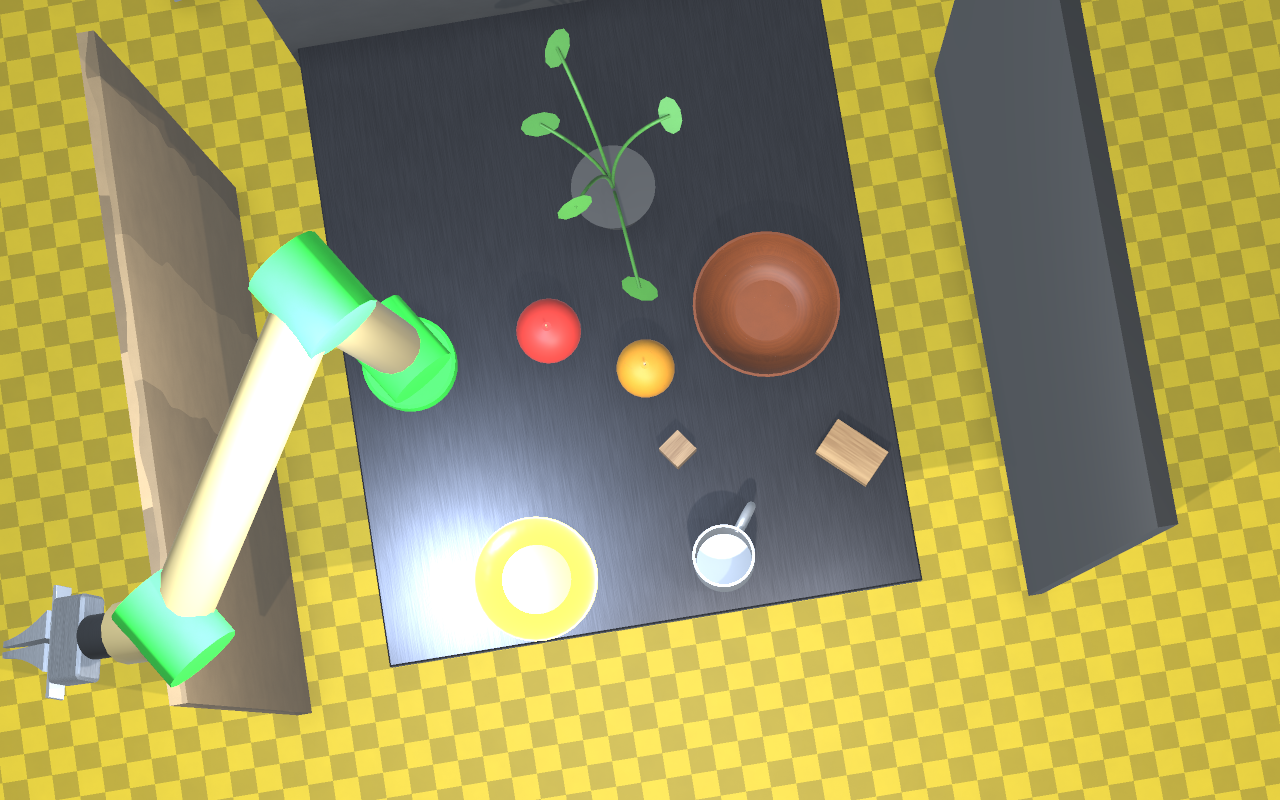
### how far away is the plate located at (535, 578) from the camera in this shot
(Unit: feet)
10.4 feet

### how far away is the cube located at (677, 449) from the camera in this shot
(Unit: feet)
10.4 feet

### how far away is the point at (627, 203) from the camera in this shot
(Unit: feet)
10.3 feet

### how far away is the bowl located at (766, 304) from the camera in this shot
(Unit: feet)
10.5 feet

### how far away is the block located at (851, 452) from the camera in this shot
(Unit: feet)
10.4 feet

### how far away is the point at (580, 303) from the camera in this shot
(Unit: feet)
10.5 feet

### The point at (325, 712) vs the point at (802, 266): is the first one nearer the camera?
no

